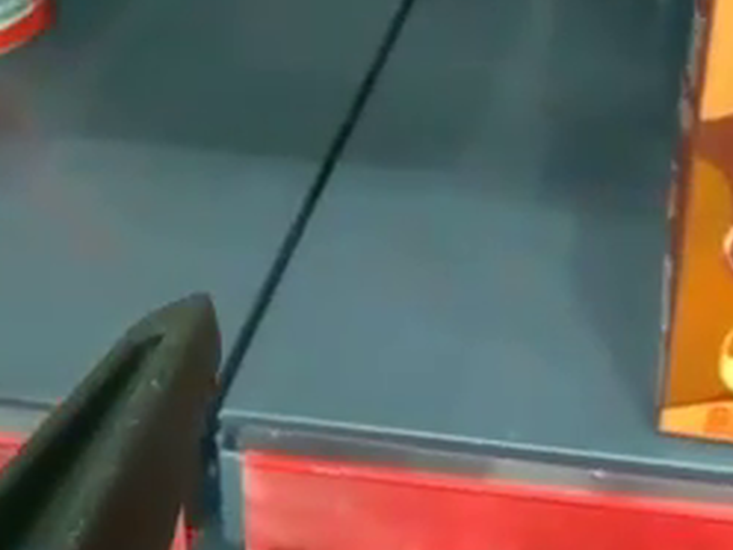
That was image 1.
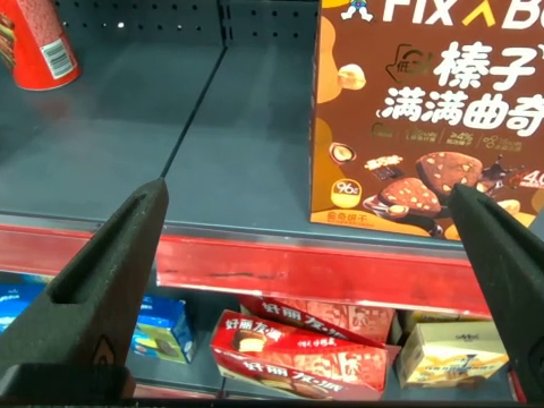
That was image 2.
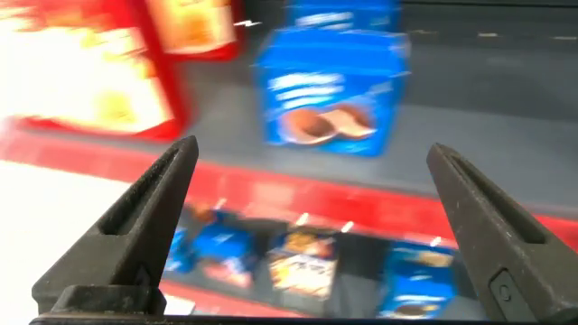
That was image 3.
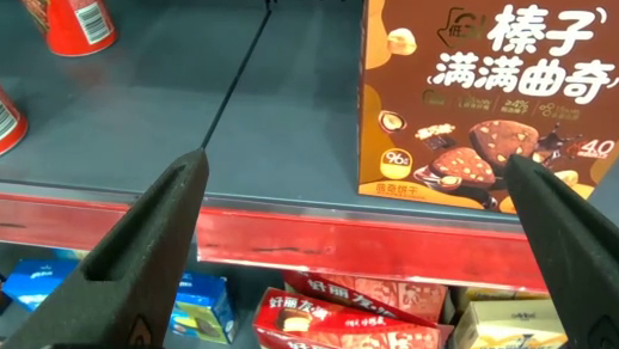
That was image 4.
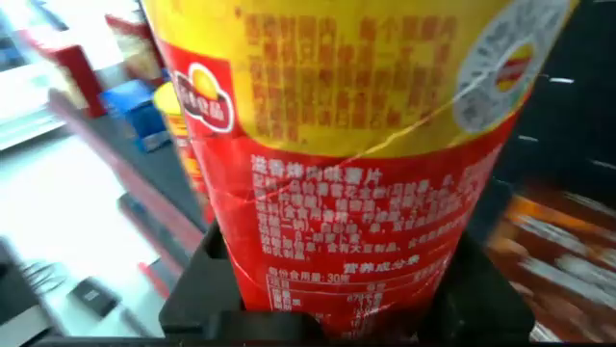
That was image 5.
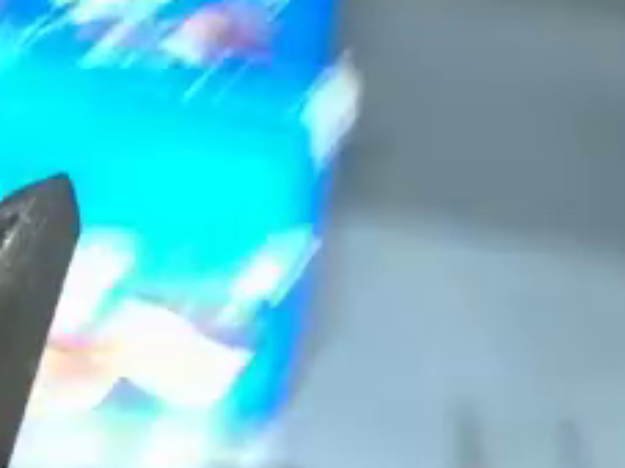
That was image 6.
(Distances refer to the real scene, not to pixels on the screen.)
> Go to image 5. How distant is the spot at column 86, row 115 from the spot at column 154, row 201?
344 millimeters
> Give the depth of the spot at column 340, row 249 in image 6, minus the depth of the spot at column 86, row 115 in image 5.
-369 millimeters
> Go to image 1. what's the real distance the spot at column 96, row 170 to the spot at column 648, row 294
202 millimeters
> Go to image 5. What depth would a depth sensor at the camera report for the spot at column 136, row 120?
564 millimeters
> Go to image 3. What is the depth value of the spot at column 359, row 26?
330 millimeters
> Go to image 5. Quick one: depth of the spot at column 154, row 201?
543 millimeters
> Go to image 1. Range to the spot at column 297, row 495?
262 millimeters
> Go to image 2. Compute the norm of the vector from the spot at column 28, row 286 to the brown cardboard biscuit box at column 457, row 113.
634 millimeters
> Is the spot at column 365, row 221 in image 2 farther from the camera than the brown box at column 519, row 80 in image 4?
yes
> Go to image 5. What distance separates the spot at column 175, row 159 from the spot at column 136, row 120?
96 millimeters
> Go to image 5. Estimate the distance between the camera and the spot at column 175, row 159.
593 millimeters
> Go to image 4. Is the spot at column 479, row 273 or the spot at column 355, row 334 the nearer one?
the spot at column 479, row 273
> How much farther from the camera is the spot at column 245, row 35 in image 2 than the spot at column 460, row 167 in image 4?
231 millimeters
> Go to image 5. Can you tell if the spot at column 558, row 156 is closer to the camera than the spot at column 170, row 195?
yes
